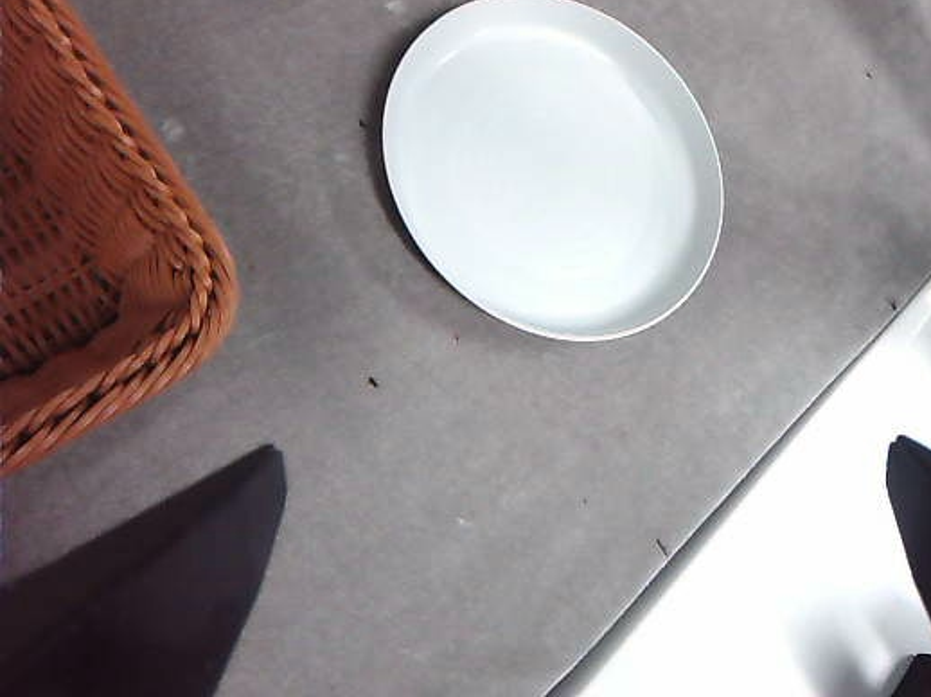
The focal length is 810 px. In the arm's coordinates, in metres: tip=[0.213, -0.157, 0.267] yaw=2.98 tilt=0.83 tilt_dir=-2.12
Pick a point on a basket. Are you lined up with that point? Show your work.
Basket: pixel (90, 247)
Spot straight below the gripper: (362, 557)
Gap right in the picture ≈ -0.115 m
Gap up in the picture ≈ 0.108 m
Picture right, in the arm's axes = (cos(yaw), sin(yaw)) = (cos(2.98), sin(2.98)) = (-0.987, 0.161)
Picture up, in the arm's axes = (-sin(yaw), cos(yaw)) = (-0.161, -0.987)
Move = gap right · picture right + gap up · picture up = -0.115 · (-0.987, 0.161) + 0.108 · (-0.161, -0.987) = (0.096, -0.125) m
Goal = tip + move = (0.213, -0.157) + (0.096, -0.125) = (0.309, -0.282) m
Length of the move = √(0.096² + (-0.125)²) = 0.158 m
Lined up (within 0.02 m)? 0.158 ≥ 0.02, so no
